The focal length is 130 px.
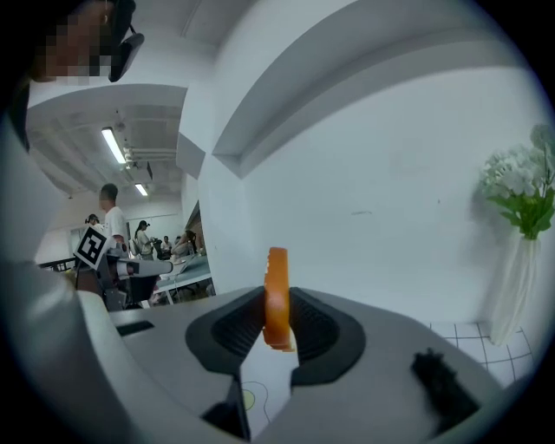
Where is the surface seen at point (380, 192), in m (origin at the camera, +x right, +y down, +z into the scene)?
(0.236, -0.064, 0.258)

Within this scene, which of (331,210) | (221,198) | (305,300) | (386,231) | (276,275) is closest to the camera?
(305,300)

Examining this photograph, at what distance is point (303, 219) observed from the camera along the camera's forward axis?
1.440 ft

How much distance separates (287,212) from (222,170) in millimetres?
470

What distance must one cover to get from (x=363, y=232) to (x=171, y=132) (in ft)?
12.326

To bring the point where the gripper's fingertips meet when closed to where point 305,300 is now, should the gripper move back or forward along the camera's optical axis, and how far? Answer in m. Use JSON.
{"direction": "back", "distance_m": 0.022}

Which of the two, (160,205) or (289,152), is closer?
(289,152)

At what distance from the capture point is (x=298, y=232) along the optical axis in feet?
1.509

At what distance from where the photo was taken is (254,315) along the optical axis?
0.086 metres

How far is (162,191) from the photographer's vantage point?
15.175 ft

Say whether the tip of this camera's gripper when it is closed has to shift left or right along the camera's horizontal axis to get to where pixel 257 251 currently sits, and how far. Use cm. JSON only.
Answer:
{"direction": "left", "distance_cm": 11.3}

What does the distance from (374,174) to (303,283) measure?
16.76 inches

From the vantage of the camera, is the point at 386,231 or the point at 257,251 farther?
the point at 257,251

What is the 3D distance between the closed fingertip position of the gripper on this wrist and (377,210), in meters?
0.299

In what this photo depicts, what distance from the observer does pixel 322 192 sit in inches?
14.68

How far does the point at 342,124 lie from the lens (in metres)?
0.289

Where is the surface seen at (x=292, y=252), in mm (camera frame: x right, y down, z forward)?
(52, 125, 494)

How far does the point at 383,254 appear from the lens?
0.263m

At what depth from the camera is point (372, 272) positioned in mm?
284

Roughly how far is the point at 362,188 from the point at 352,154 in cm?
9.2

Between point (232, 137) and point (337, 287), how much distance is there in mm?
753

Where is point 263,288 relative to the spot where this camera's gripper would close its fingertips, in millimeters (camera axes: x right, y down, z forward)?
(-7, 6, 0)

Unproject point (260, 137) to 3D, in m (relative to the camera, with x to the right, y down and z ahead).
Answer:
(-0.087, -0.392, 0.556)

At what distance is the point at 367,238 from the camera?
0.292m

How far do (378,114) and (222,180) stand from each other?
716 mm

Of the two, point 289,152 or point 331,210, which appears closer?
point 331,210

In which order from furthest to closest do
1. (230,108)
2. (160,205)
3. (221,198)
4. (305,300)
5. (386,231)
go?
(160,205)
(221,198)
(230,108)
(386,231)
(305,300)
